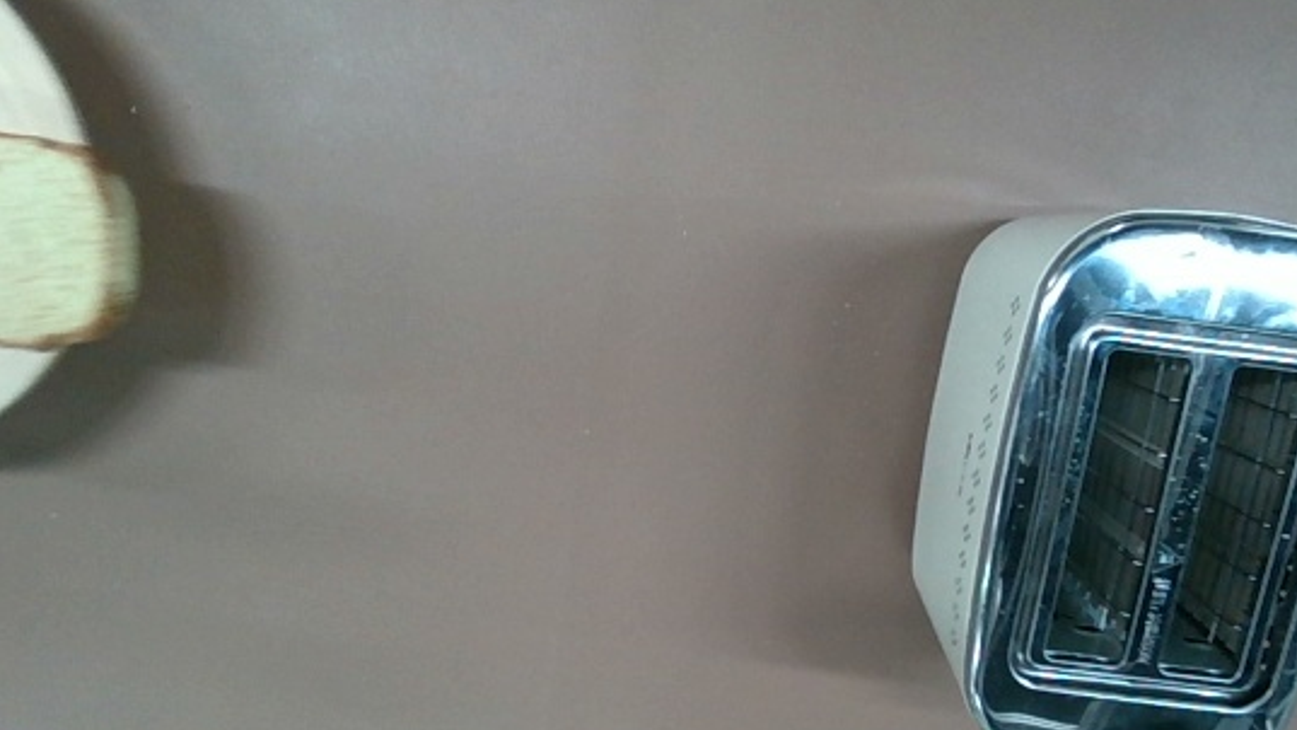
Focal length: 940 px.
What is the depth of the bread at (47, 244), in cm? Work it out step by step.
Real size: about 11.2 cm
Edge pixels: (47, 141), (47, 346)
Size in pixels = 346 - 141 = 205 px
Distance = focal length * real size / size in pixels = 940 * 11.2 / 205 = 51.4 cm
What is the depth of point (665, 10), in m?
0.53
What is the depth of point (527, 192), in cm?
55.0
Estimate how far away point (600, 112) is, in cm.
53.9
